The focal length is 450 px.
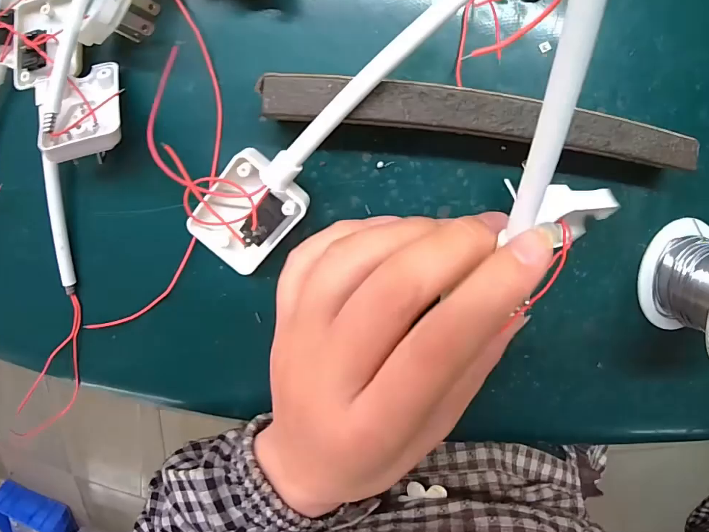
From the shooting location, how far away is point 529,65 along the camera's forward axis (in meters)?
0.18

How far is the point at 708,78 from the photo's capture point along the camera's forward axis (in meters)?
0.17

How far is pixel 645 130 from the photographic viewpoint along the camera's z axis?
158 millimetres

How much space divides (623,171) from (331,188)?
14.4cm

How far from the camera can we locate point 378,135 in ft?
0.62

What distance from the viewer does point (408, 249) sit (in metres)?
0.13

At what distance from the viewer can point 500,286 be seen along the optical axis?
115mm

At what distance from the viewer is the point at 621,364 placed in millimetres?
218

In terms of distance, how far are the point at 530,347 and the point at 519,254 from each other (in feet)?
0.38

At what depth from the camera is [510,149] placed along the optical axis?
7.43 inches

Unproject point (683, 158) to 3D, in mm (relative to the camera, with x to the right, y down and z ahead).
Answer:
(151, -52, 160)

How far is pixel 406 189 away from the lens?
19.7 cm

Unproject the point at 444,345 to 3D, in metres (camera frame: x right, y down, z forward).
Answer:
(0.023, 0.021, 0.114)

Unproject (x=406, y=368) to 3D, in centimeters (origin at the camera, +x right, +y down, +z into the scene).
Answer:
(1.4, 2.8, 11.8)
